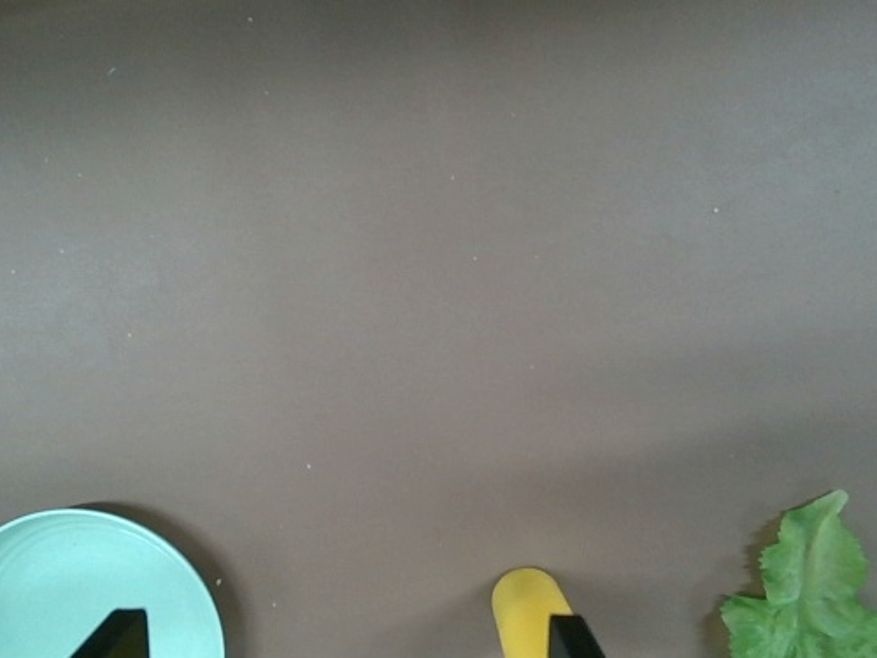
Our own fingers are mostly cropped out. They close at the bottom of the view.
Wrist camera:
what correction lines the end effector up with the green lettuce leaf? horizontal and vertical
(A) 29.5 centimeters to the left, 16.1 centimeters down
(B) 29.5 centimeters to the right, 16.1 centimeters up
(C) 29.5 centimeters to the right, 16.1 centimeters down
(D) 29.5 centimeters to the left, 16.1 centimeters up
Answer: (C) 29.5 centimeters to the right, 16.1 centimeters down
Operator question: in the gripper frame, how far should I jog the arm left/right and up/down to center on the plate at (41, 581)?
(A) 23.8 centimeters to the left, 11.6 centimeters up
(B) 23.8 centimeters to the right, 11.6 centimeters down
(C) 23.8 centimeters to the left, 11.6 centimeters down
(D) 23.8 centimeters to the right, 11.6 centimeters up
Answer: (C) 23.8 centimeters to the left, 11.6 centimeters down
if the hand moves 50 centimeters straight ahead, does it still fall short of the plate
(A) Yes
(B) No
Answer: (B) No
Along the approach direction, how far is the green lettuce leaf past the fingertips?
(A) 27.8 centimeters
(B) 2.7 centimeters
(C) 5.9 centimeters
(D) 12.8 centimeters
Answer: (A) 27.8 centimeters
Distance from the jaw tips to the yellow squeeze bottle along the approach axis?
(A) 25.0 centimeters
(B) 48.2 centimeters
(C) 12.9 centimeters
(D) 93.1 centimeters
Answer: (A) 25.0 centimeters
